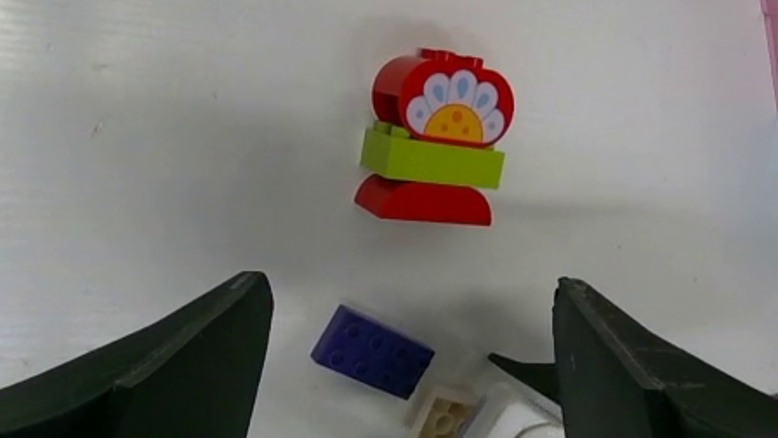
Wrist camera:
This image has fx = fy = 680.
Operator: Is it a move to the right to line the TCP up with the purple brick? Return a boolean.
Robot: False
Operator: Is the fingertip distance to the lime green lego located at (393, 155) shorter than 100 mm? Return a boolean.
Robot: False
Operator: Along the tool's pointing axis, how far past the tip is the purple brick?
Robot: 89 mm.
